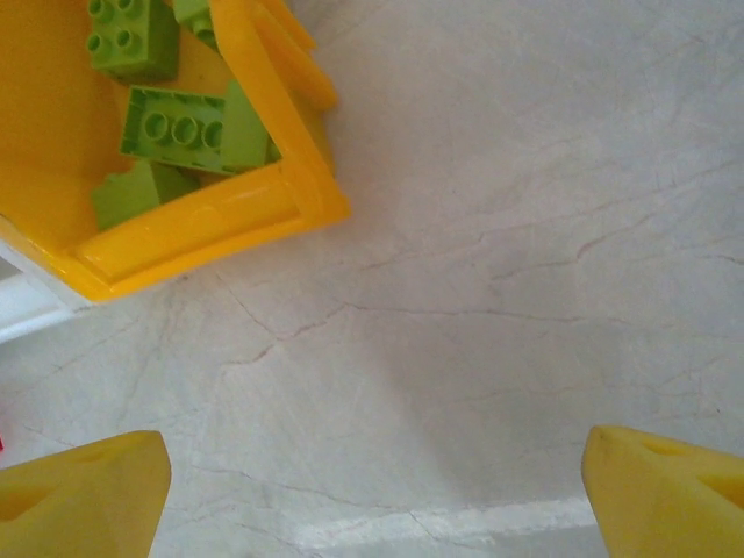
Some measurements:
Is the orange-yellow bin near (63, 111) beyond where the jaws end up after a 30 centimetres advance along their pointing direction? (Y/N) N
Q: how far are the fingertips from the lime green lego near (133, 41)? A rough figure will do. 20 centimetres
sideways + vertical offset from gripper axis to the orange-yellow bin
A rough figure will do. left: 13 centimetres, up: 5 centimetres
